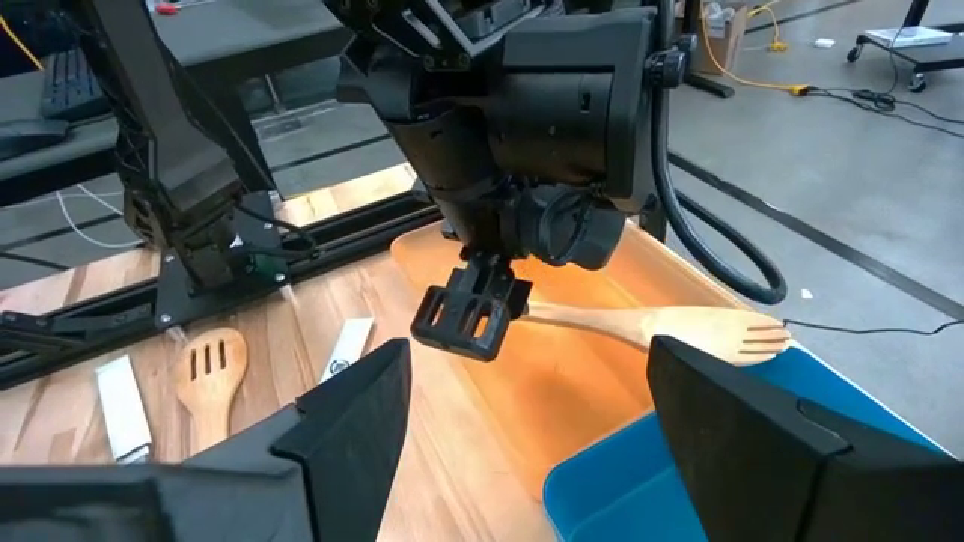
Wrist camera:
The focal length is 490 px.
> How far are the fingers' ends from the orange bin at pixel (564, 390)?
27.7 cm
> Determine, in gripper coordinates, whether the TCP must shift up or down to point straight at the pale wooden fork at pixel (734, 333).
down
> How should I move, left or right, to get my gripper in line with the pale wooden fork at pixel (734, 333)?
right
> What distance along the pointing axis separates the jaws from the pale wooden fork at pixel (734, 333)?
18.0 cm
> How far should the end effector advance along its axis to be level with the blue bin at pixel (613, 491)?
13.4 cm
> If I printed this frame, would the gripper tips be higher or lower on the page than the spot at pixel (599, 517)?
higher
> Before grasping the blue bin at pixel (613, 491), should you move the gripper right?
yes
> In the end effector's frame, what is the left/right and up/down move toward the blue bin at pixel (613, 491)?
6.3 cm to the right / 17.4 cm down
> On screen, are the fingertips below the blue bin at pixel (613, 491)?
no
